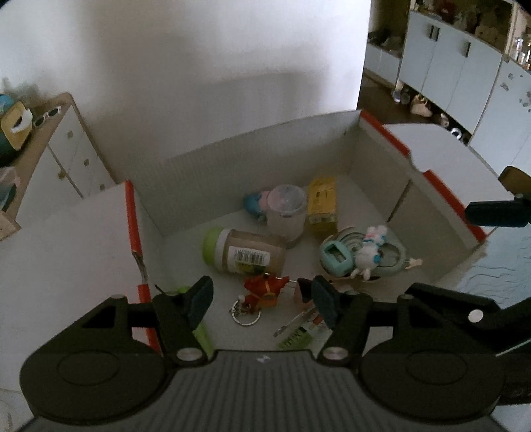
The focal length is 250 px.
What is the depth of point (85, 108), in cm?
69.3
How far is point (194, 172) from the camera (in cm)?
23.7
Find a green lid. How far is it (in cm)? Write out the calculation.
Position in the image: (212, 234)
Edges: (206, 263), (215, 227)
Size in the image = √((215 − 206)² + (263 − 227)²) = 37 px
Actual size ≈ 3.7 cm
Distance from the camera = focal length × actual size / size in the image = 250 × 3.7 / 37 = 25.0 cm
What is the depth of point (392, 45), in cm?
177.3
